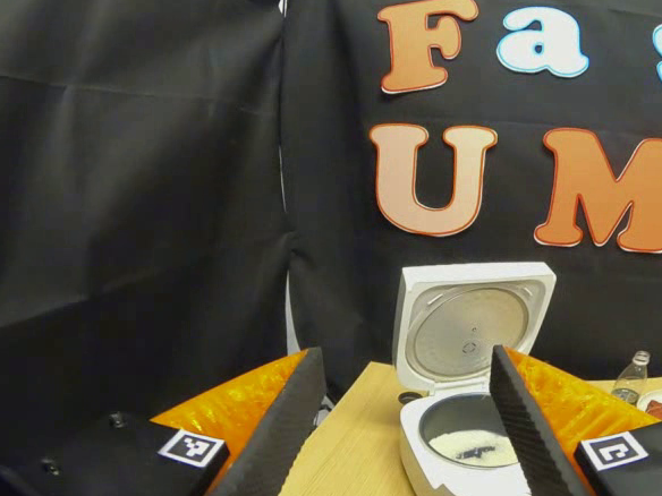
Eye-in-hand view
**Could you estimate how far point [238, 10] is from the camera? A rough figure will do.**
Approximately 79 cm

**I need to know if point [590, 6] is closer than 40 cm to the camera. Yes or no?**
No

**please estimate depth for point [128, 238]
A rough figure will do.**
Approximately 64 cm

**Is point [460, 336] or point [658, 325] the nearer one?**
Point [460, 336]

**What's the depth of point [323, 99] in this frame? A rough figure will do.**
Approximately 98 cm

